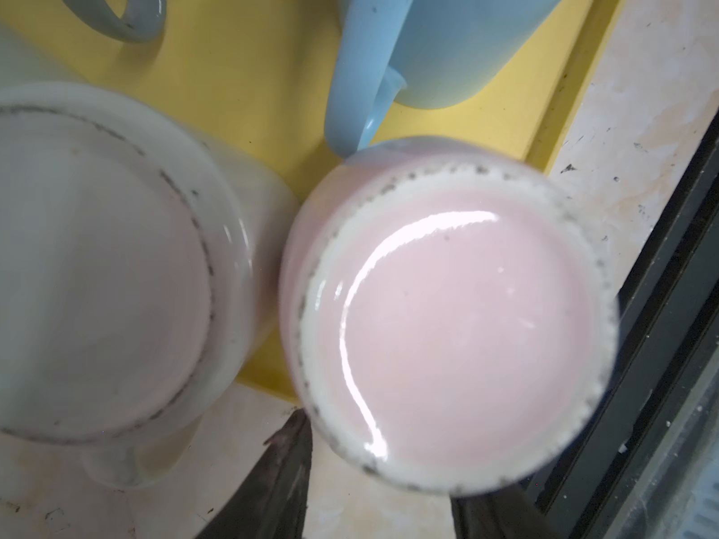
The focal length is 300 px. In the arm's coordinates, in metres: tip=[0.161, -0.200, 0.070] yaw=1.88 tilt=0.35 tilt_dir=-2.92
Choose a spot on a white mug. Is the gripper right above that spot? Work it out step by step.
White mug: at (113, 227)
Where the gripper would land: (369, 346)
Error right in the picture ≈ -0.056 m
Error up in the picture ≈ 0.060 m
Picture right, in the arm's axes = (cos(yaw), sin(yaw)) = (cos(1.88), sin(1.88)) = (-0.304, 0.953)
Picture up, in the arm's axes = (-sin(yaw), cos(yaw)) = (-0.953, -0.304)
Move = error right × picture right + error up × picture up = -0.056 × (-0.304, 0.953) + 0.060 × (-0.953, -0.304) = (-0.040, -0.072) m
Goal = tip + move = (0.161, -0.200) + (-0.040, -0.072) = (0.121, -0.272) m
Distance to move = √((-0.040)² + (-0.072)²) = 0.082 m
Lined up (within 0.02 m)? 0.082 ≥ 0.02, so no
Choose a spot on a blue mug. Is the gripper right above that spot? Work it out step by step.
Blue mug: at (449, 38)
Where the gripper would land: (369, 346)
Error right in the picture ≈ 0.025 m
Error up in the picture ≈ 0.113 m
Picture right, in the arm's axes = (cos(yaw), sin(yaw)) = (cos(1.88), sin(1.88)) = (-0.304, 0.953)
Picture up, in the arm's axes = (-sin(yaw), cos(yaw)) = (-0.953, -0.304)
Move = error right × picture right + error up × picture up = 0.025 × (-0.304, 0.953) + 0.113 × (-0.953, -0.304) = (-0.115, -0.011) m
Goal = tip + move = (0.161, -0.200) + (-0.115, -0.011) = (0.046, -0.211) m
Distance to move = √((-0.115)² + (-0.011)²) = 0.116 m
Lined up (within 0.02 m)? 0.116 ≥ 0.02, so no
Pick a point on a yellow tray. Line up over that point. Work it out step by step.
Yellow tray: at (236, 70)
Where the gripper would land: (369, 346)
Error right in the picture ≈ -0.058 m
Error up in the picture ≈ 0.124 m
Picture right, in the arm's axes = (cos(yaw), sin(yaw)) = (cos(1.88), sin(1.88)) = (-0.304, 0.953)
Picture up, in the arm's axes = (-sin(yaw), cos(yaw)) = (-0.953, -0.304)
Move = error right × picture right + error up × picture up = -0.058 × (-0.304, 0.953) + 0.124 × (-0.953, -0.304) = (-0.101, -0.093) m
Goal = tip + move = (0.161, -0.200) + (-0.101, -0.093) = (0.060, -0.293) m
Distance to move = √((-0.101)² + (-0.093)²) = 0.137 m
Already lined up (within 0.02 m)? 0.137 ≥ 0.02, so no
